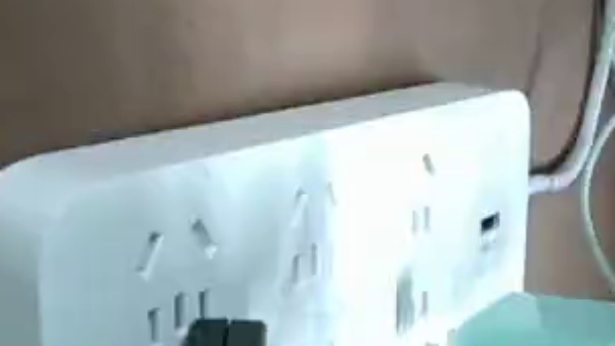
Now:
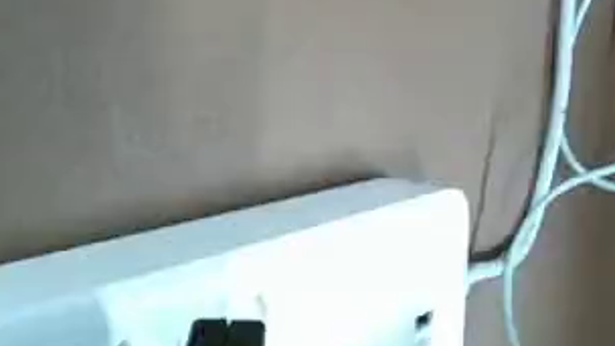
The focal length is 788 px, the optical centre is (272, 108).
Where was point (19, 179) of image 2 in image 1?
[81, 64]
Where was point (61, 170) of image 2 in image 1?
[122, 58]
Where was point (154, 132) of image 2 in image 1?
[213, 23]
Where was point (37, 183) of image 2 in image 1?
[99, 69]
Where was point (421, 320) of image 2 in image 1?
[487, 223]
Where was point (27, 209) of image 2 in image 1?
[90, 96]
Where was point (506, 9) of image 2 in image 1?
out of view
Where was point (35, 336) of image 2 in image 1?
[110, 214]
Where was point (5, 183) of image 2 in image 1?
[67, 67]
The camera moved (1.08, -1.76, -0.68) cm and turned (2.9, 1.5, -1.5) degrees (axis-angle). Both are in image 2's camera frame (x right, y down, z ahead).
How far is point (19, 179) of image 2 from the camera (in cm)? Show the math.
Match in image 1: (81, 64)
Lens distortion: small
Corrected for the turn = (81, 64) rotated by (-2.9, -1.5, 1.5) degrees = (60, 98)
Disparity in y = 98 − 179 = -81 px
Pixels from centre = 98 − 108 = -10 px
Depth = (focal length × move down − pixels from centre × move ahead) / disparity = (788 × (-1.76) − (-10) × (-0.68)) / (-81) = (-1386.88 − 6.8) / (-81) = -1393.68 / (-81) = 17.2 cm
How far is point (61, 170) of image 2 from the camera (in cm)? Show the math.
Match in image 1: (122, 58)
Lens distortion: small
Corrected for the turn = (122, 58) rotated by (-2.9, -1.5, 1.5) degrees = (102, 94)
Disparity in y = 94 − 170 = -76 px
Pixels from centre = 94 − 108 = -14 px
Depth = (focal length × move down − pixels from centre × move ahead) / disparity = (788 × (-1.76) − (-14) × (-0.68)) / (-76) = (-1386.88 − 9.52) / (-76) = -1396.4 / (-76) = 18.4 cm
